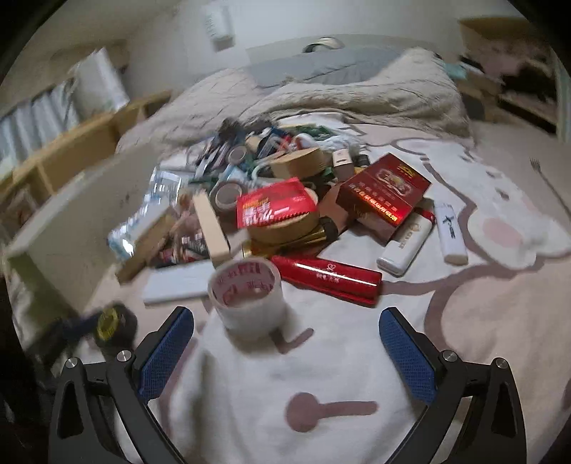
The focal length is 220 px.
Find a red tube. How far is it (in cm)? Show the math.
Position in the image: (328, 278)
Edges: (321, 292), (329, 260)
Apparent size = √((329 - 321)² + (292 - 260)²) = 33 px
Actual size ≈ 2.3 cm
Depth = focal length · actual size / apparent size = 220 · 2.3 / 33 = 15.3 cm
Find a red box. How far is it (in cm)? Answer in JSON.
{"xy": [385, 192], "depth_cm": 16.3}
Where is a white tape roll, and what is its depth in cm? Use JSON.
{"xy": [246, 292], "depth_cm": 14.2}
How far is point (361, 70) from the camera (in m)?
0.656
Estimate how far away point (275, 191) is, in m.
0.194
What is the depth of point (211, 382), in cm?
10.4
